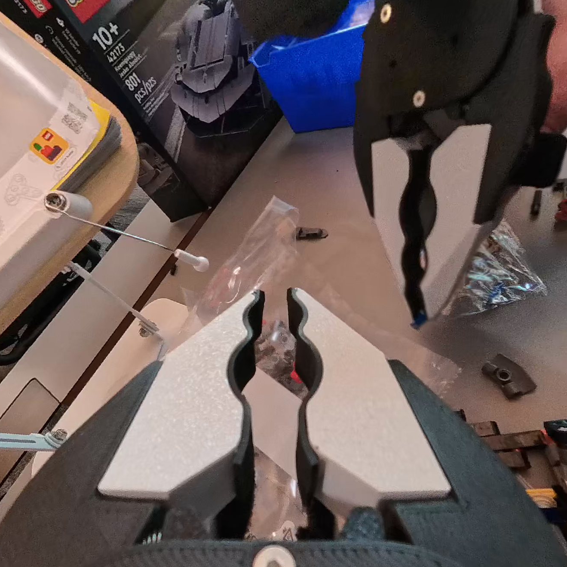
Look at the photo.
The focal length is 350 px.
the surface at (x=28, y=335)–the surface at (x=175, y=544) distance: 138.9 centimetres
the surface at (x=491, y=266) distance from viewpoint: 25.6 centimetres
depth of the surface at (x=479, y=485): 6.0 centimetres
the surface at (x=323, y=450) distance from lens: 6.6 centimetres
